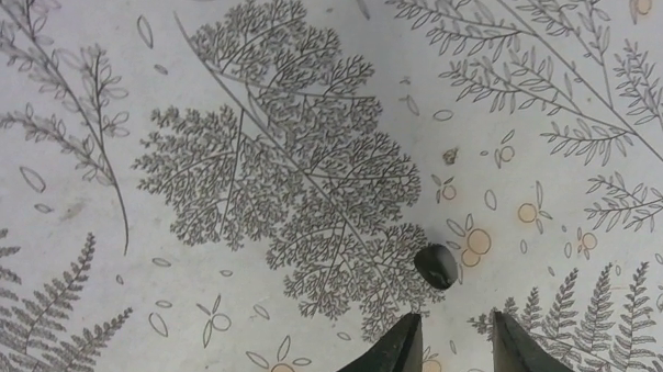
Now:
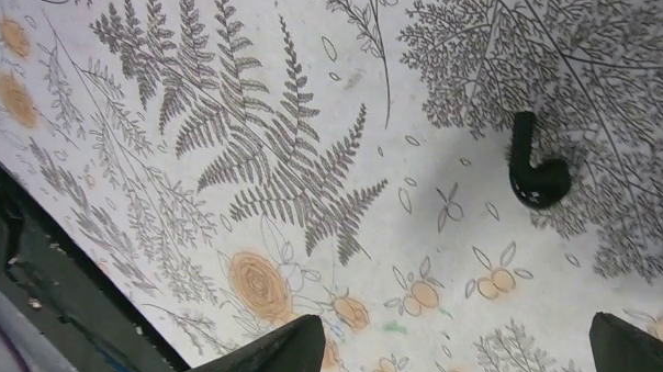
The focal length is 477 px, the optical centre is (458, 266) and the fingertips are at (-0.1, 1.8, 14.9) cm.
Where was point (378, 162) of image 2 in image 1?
[117, 291]
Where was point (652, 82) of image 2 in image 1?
[377, 188]
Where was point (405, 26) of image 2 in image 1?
[141, 155]
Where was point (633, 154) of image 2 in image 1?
[374, 240]
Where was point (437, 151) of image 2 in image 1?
[193, 268]
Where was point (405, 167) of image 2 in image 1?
[155, 290]
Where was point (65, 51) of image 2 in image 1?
out of view
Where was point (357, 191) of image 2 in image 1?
[88, 329]
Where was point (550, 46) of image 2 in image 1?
[293, 167]
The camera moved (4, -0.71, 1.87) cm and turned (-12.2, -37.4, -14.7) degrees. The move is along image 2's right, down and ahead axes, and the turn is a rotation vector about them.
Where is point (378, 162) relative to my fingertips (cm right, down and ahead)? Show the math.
Match in image 1: (117, 291)
Lens distortion: small
Corrected for the turn = (117, 291) rotated by (12.2, 37.4, 14.7) degrees = (484, 155)
Shift in x = 484 - 378 = 106 px
Pixels from centre = 484 - 458 = 26 px
Depth = (focal length * move right - pixels from centre * move ahead) / shift = (477 * 4 - 26 * 1.87) / 106 = (1908 - 48.62) / 106 = 1859.38 / 106 = 17.5 cm
Right of the camera = (x - centre x) * depth / focal length = (378 - 458) * 17.5 / 477 = -2.9 cm
Down from the camera = (y - centre y) * depth / focal length = (162 - 266) * 17.5 / 477 = -3.8 cm
From the fingertips = (right, down, depth) - fingertips = (-2.9, -3.8, 17.5) - (-0.1, 1.8, 14.9) = (-2.8, -5.6, 2.6) cm
Would the fingertips close on that exact spot? no
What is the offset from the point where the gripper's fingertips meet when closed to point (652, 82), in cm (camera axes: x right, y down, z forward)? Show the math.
Match in image 1: (377, 188)
Lens distortion: small
Corrected for the turn = (377, 188) rotated by (12.2, 37.4, 14.7) degrees = (758, 81)
Shift in x = 758 - 652 = 106 px
Pixels from centre = 758 - 458 = 300 px
Depth = (focal length * move right - pixels from centre * move ahead) / shift = (477 * 4 - 300 * 1.87) / 106 = (1908 - 561) / 106 = 1347 / 106 = 12.7 cm
Right of the camera = (x - centre x) * depth / focal length = (652 - 458) * 12.7 / 477 = 5.2 cm
Down from the camera = (y - centre y) * depth / focal length = (82 - 266) * 12.7 / 477 = -4.9 cm
From the fingertips = (right, down, depth) - fingertips = (5.2, -4.9, 12.7) - (-0.1, 1.8, 14.9) = (5.3, -6.7, -2.2) cm
Would the fingertips close on that exact spot? no
